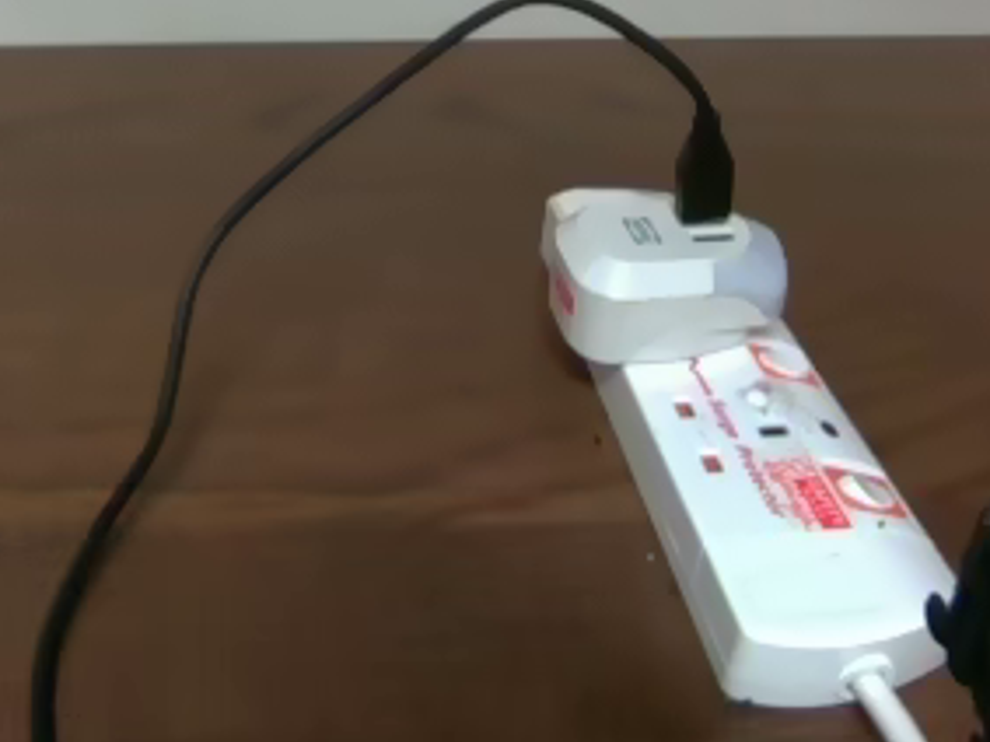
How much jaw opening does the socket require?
Around 6.6 cm
